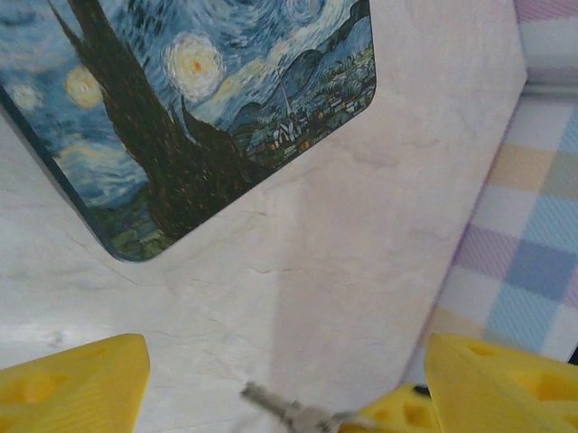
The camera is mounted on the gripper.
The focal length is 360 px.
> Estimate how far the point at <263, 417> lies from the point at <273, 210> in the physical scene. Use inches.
Approx. 8.9 inches
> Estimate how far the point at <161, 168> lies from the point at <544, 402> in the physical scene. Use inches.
Approx. 5.0 inches
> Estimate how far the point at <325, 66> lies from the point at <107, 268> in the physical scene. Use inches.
Approx. 6.6 inches
